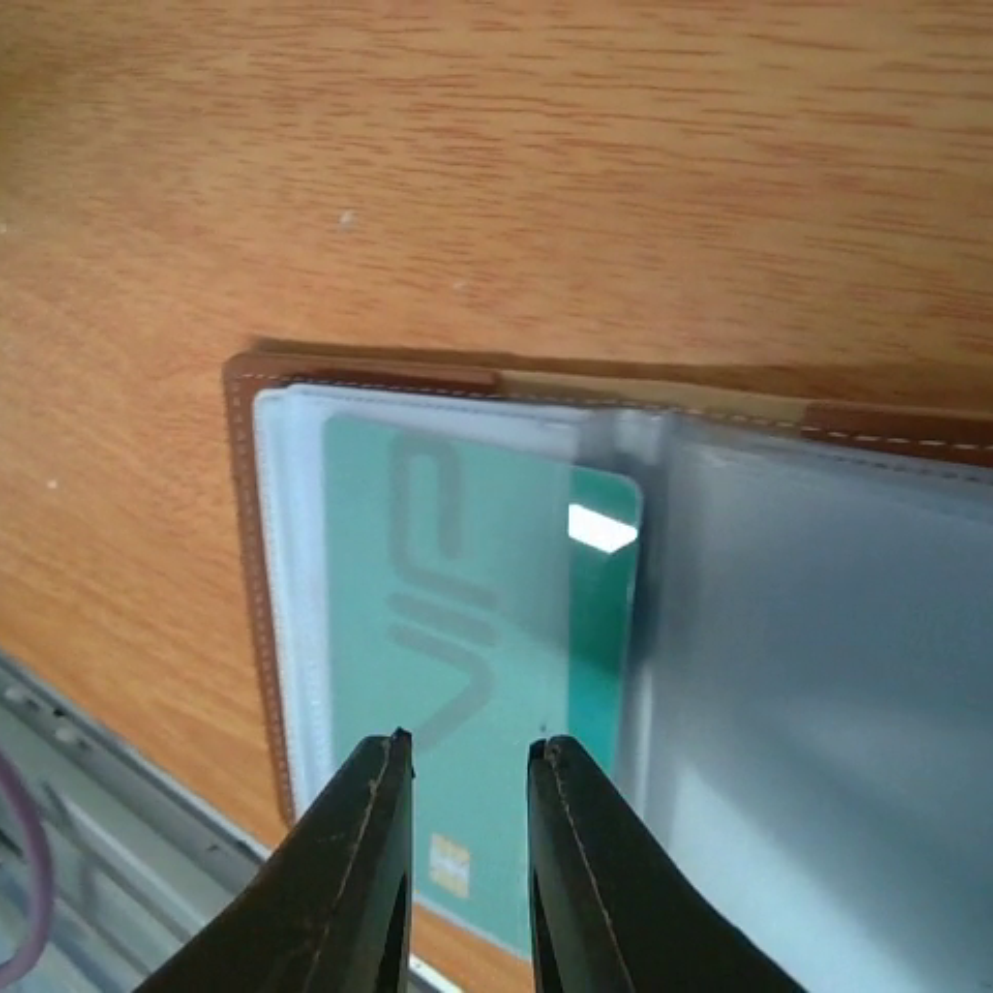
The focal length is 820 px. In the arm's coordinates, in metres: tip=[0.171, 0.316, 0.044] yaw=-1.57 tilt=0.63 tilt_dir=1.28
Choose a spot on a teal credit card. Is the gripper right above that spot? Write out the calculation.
Teal credit card: at (480, 559)
Going straight down, the gripper lands at: (569, 692)
Gap right in the picture: about -0.015 m
Gap up in the picture: about 0.017 m
Picture right, in the arm's axes = (cos(yaw), sin(yaw)) = (cos(-1.57), sin(-1.57)) = (0.001, -1.000)
Picture up, in the arm's axes = (-sin(yaw), cos(yaw)) = (1.000, 0.001)
Move = gap right * picture right + gap up * picture up = -0.015 * (0.001, -1.000) + 0.017 * (1.000, 0.001) = (0.017, 0.015) m
Goal = tip + move = (0.171, 0.316) + (0.017, 0.015) = (0.188, 0.331) m
Distance to move = sqrt(0.017^2 + 0.015^2) = 0.023 m
Lined up (within 0.02 m)? 0.023 >= 0.02, so no
